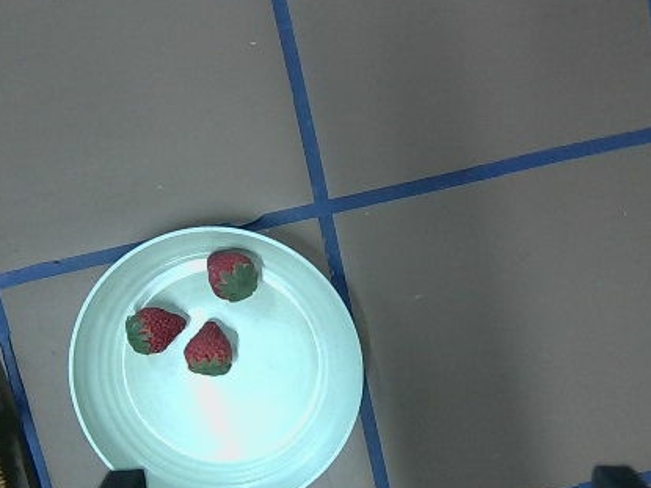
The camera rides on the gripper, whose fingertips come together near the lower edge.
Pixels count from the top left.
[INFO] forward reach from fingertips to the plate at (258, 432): 13.2 in
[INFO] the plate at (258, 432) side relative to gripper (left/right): left
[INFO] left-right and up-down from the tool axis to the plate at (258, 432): left: 2.3 in; down: 4.8 in
